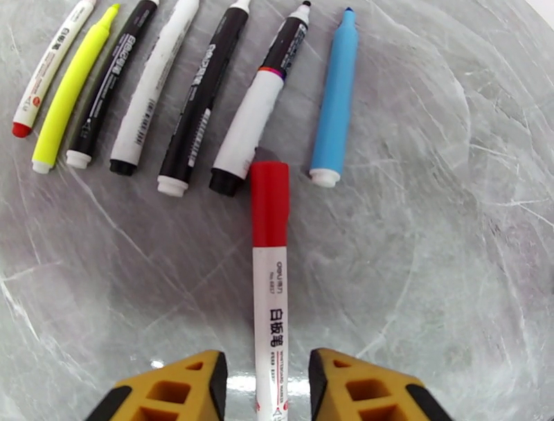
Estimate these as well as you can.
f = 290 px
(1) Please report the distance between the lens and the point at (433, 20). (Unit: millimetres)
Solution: About 161 millimetres
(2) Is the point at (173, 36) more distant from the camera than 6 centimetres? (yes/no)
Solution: Yes
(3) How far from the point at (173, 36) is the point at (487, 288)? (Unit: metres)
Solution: About 0.255 metres
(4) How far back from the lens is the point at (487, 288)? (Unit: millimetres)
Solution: About 153 millimetres
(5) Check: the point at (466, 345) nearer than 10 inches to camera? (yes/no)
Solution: Yes
